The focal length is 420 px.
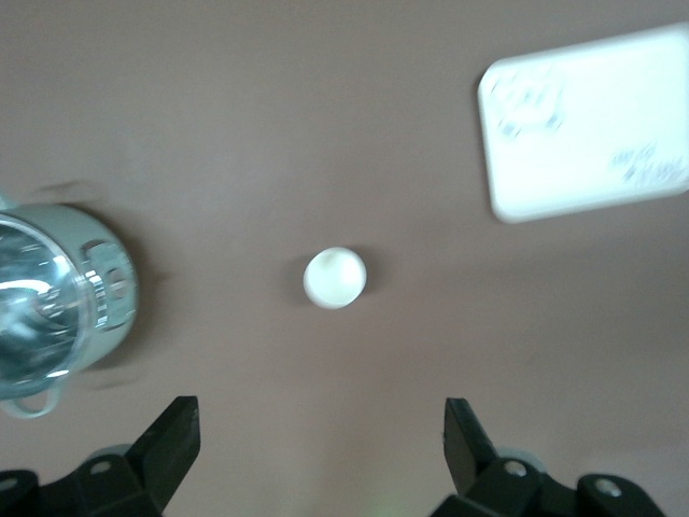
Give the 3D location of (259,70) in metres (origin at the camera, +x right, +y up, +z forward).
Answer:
(-0.125, 0.275, 0.592)

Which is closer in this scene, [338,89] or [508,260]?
[338,89]

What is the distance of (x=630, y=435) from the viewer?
68.0 cm

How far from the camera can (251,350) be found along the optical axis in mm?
659

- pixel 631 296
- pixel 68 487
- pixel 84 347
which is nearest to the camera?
pixel 68 487

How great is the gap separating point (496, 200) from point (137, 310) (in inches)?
22.67

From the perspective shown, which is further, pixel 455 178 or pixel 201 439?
pixel 201 439

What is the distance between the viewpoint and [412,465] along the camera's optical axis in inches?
27.15

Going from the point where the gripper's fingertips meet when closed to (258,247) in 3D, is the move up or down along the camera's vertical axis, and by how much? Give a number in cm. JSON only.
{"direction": "up", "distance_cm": 8.6}

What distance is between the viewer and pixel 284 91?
59.6cm

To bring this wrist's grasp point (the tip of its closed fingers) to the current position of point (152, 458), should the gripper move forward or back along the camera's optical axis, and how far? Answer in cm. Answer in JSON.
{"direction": "back", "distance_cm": 4.8}

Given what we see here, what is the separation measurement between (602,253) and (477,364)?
0.255 meters

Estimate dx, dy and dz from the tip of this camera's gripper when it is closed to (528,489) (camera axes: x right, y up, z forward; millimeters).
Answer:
(52, 9, -68)

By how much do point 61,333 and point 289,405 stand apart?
0.344m

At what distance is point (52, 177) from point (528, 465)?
0.729m

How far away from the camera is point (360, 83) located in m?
0.594

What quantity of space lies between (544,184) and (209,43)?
525 millimetres

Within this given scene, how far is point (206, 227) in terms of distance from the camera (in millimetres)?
628

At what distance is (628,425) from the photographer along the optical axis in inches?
26.68

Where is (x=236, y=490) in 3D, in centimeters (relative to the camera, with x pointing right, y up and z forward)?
(-18.8, -38.3, 69.9)

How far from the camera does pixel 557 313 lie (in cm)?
64.8

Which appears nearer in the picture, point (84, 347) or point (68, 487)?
point (68, 487)

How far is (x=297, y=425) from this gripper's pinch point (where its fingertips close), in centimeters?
55.9

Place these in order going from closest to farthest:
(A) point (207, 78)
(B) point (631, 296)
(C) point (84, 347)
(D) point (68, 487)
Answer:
(D) point (68, 487) < (C) point (84, 347) < (A) point (207, 78) < (B) point (631, 296)

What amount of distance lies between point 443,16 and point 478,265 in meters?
0.359

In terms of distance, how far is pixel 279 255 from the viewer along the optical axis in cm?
63.5

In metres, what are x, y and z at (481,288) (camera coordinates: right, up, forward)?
(0.206, -0.038, 0.641)
